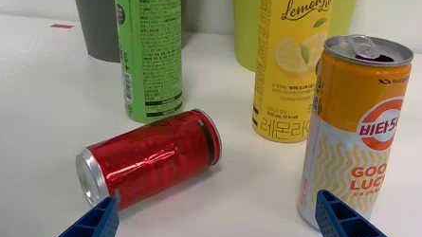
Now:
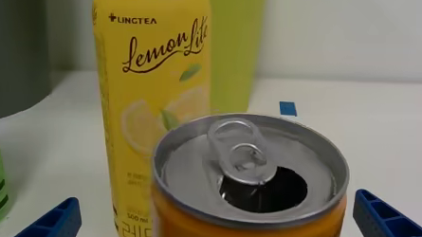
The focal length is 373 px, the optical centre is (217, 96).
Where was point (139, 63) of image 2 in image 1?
[292, 14]
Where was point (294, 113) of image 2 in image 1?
hidden
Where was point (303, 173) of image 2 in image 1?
[391, 56]
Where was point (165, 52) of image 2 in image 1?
[308, 8]
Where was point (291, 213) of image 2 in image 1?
[387, 63]
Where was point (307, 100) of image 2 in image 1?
hidden
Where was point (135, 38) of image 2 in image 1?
out of view
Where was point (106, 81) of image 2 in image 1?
[268, 25]
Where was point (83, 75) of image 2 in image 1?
[205, 36]
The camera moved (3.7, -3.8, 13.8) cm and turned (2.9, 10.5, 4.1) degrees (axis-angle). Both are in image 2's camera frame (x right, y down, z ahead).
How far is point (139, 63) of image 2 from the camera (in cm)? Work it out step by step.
Match in image 1: (292, 14)
Lens distortion: small
With the camera's turn undone = (292, 14) rotated by (-2.9, -10.5, -4.1) degrees = (217, 32)
Shift in x = 217 − 139 = 78 px
Pixels from centre = 217 − 217 = 0 px
Depth = (focal length × move right − pixels from centre × move ahead) / shift = (373 × 3.7 − 0 × 13.8) / 78 = (1380.1 − 0) / 78 = 1380.1 / 78 = 17.7 cm
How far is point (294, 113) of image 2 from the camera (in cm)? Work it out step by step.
Match in image 1: hidden, so can't triangulate
Estimated depth ≈ 43.2 cm
